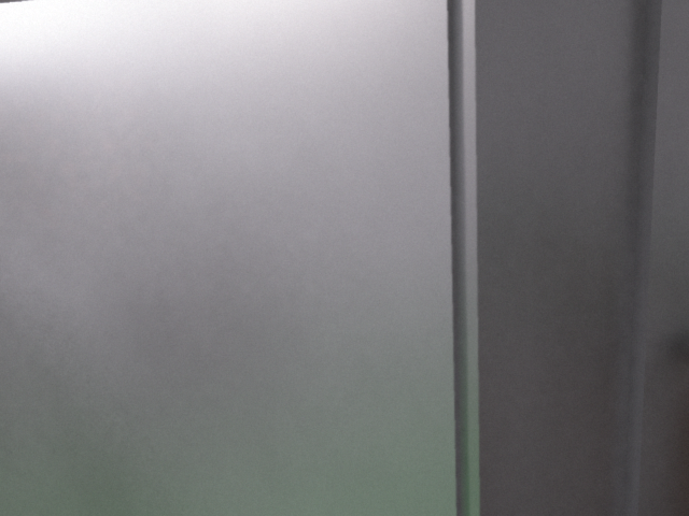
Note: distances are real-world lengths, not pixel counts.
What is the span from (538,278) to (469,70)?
94 mm

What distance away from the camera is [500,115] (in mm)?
255

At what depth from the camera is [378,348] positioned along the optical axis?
274mm

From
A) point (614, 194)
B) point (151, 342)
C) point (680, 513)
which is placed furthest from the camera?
point (680, 513)

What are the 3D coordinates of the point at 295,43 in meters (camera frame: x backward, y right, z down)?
(-0.261, -0.015, -0.066)

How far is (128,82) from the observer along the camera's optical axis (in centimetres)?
30.2

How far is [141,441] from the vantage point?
0.350m

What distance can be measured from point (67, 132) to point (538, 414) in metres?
0.209

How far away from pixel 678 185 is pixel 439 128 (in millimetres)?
239

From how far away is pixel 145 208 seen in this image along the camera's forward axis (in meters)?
0.314

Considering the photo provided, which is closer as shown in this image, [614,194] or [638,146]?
[614,194]

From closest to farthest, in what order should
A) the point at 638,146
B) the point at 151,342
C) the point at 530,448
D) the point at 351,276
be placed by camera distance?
the point at 351,276 < the point at 530,448 < the point at 151,342 < the point at 638,146

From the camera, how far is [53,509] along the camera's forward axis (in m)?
0.398

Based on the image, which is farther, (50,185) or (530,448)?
(50,185)

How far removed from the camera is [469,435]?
0.268m

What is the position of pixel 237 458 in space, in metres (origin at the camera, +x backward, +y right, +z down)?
(-0.322, -0.041, 0.076)

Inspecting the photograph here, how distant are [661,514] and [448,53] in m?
0.357

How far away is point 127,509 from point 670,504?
314mm

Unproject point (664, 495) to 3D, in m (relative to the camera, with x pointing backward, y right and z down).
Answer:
(-0.485, 0.184, 0.136)

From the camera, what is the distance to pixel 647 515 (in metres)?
0.468

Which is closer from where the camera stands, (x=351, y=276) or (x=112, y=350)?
(x=351, y=276)

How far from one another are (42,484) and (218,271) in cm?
16.9

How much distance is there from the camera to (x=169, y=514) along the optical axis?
0.353 meters
